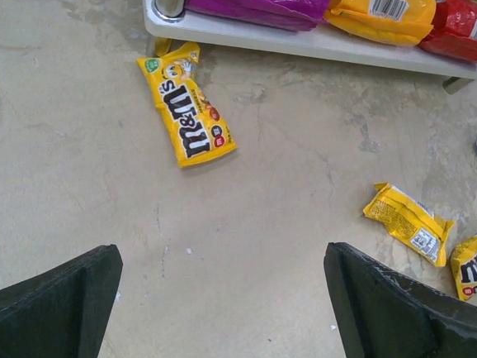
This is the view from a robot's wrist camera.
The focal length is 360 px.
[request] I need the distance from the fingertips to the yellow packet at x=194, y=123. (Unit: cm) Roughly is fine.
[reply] 22
